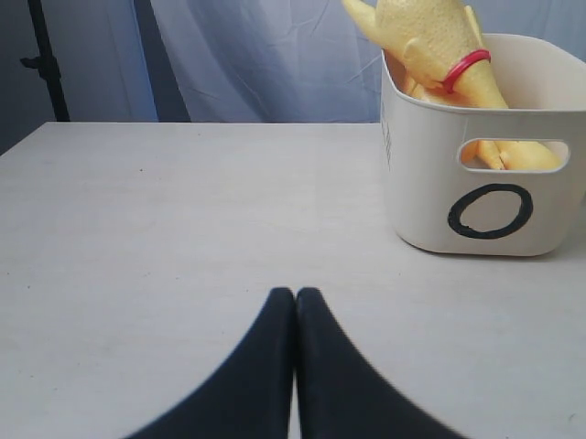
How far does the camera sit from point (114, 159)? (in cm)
roughly 61.4 cm
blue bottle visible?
nope
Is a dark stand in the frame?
yep
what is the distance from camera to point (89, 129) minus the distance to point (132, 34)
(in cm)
roughly -23.1 cm
